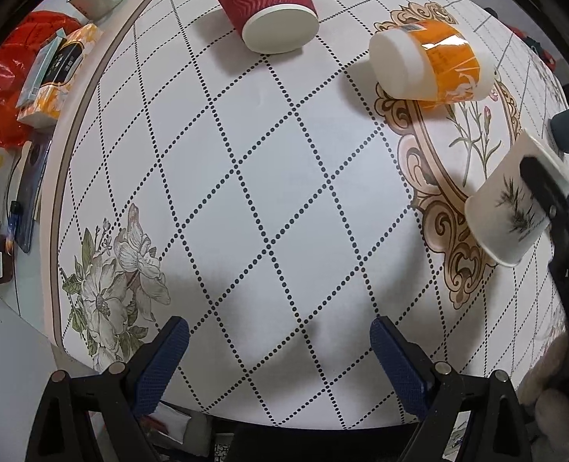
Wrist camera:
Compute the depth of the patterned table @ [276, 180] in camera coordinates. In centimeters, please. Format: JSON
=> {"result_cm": 16.5}
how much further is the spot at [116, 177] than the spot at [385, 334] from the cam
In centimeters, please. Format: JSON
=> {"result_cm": 7.7}
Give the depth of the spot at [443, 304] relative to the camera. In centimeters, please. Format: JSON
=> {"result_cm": 16.1}
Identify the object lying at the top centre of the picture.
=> It is a red and white cup lying on its side.
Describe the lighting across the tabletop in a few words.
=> Soft and fairly even, with faint shadows.
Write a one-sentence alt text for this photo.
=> A gripper with dark blue fingertips hovers over a white table with a dotted diamond pattern and floral designs, with several cups near the far edge.
